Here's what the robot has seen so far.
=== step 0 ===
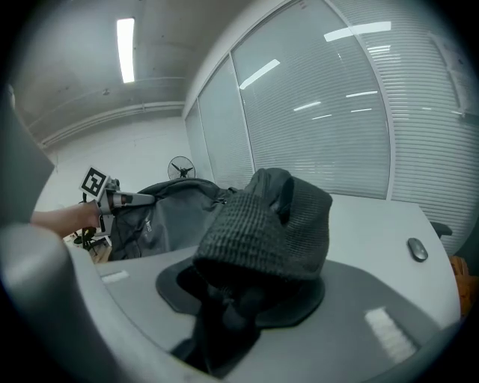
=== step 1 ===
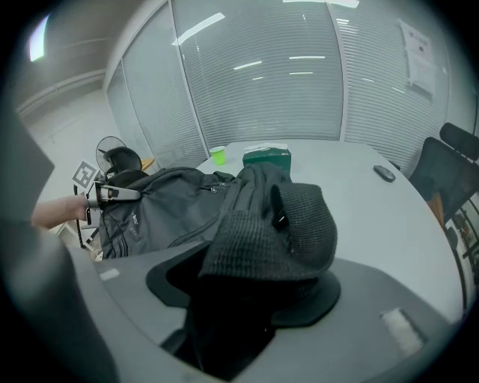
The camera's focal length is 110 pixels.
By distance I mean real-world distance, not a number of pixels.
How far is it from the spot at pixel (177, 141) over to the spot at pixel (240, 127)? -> ~0.7 m.
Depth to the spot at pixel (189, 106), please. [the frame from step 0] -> ~2.0 m.
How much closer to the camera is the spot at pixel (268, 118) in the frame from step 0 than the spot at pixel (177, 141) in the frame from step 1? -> 0.2 m.
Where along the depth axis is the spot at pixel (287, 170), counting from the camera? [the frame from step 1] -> ~0.4 m.
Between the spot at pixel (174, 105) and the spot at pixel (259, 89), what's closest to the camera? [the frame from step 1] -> The spot at pixel (259, 89).
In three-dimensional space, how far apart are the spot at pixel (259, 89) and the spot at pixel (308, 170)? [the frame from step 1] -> ~0.6 m.
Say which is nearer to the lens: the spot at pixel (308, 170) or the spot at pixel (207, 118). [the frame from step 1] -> The spot at pixel (308, 170).
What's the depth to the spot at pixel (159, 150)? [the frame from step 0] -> ~2.4 m.
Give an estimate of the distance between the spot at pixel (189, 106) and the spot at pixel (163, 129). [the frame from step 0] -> ~1.0 m.
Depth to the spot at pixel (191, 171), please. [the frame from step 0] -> ~2.5 m.
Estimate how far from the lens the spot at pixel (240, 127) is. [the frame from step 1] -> ~0.8 m.
